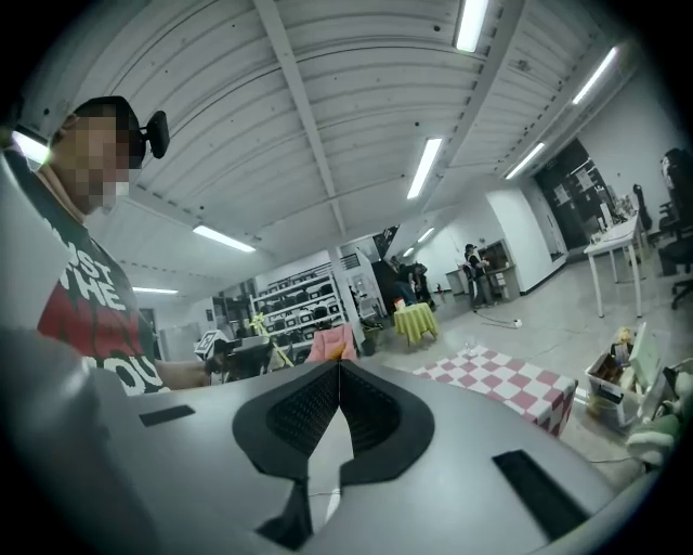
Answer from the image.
The distance from the camera to the point at <232, 299> is 19 ft.
The point at <476, 292> appears at a camera distance of 10 ft.
The distance from the point at <453, 232> to the point at <232, 299> is 27 ft.
Measured from the camera, the point at <453, 232> sits behind the point at <400, 192> by 4 ft.
The point at <293, 349> is at a depth of 10 ft.
The point at <308, 206> appears at a camera distance of 8 ft.
